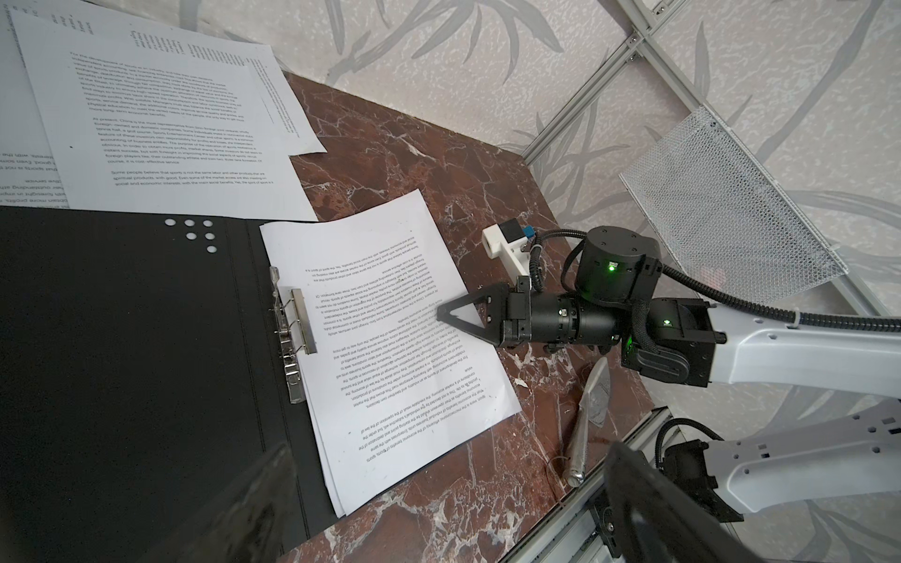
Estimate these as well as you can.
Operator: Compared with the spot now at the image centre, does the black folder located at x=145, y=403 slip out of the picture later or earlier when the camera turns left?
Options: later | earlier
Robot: later
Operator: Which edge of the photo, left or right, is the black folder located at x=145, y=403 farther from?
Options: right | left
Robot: right
